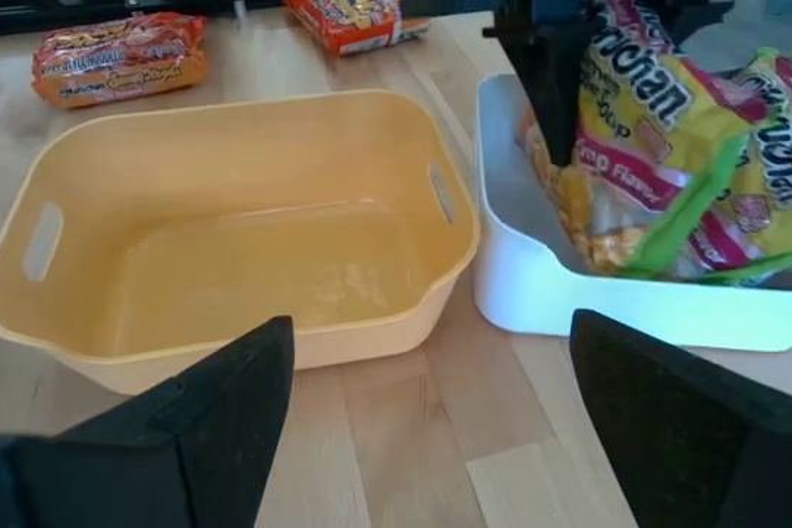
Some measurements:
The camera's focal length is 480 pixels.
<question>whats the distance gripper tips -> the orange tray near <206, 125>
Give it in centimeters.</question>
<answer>About 21.8 cm.</answer>
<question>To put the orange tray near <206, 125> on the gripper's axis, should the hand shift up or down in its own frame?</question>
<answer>In the end effector's frame, pointing straight at the orange tray near <206, 125> requires the gripper to move up.</answer>
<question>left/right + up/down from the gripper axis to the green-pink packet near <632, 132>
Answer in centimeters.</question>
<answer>Go 9.6 cm to the right and 3.7 cm up.</answer>
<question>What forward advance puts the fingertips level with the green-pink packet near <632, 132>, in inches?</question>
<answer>4.4 in more.</answer>
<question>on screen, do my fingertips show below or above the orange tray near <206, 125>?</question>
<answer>The fingertips appear below the orange tray near <206, 125> in the camera image.</answer>
